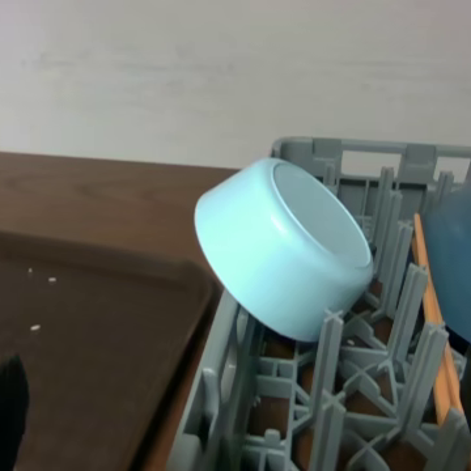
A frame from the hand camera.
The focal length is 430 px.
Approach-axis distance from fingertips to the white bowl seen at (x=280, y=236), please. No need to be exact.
about 13 cm
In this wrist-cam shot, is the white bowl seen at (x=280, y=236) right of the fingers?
yep
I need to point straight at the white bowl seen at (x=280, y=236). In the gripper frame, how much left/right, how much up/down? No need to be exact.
right 2 cm and down 2 cm
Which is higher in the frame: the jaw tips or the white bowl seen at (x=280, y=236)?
the white bowl seen at (x=280, y=236)
